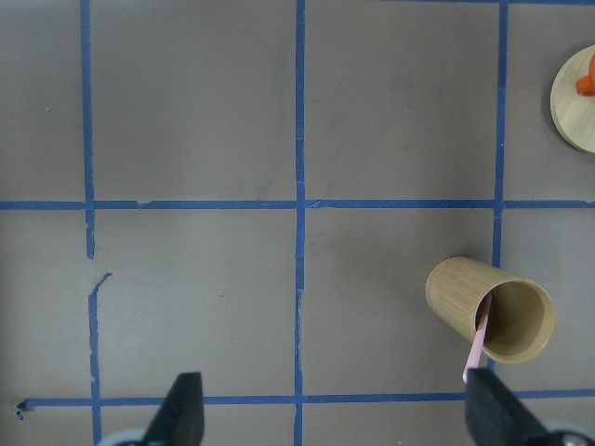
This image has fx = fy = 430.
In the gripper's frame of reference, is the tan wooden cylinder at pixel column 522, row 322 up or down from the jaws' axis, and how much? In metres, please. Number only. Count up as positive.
-0.073

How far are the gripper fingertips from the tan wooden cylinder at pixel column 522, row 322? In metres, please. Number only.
0.351

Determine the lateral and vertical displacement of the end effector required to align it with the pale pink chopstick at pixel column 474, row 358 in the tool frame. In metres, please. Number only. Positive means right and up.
0.127, -0.070

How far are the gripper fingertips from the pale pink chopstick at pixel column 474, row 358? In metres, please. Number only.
0.228

